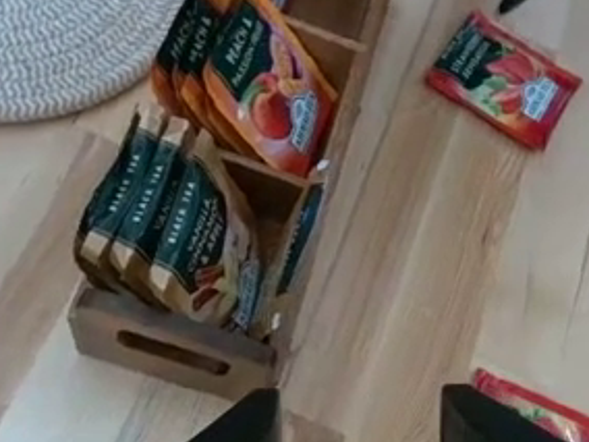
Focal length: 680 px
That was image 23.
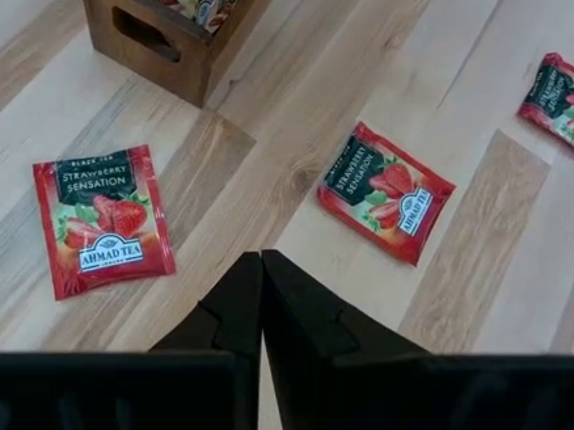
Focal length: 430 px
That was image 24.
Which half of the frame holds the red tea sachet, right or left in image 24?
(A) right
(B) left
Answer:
B
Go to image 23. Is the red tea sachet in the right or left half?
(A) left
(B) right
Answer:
B
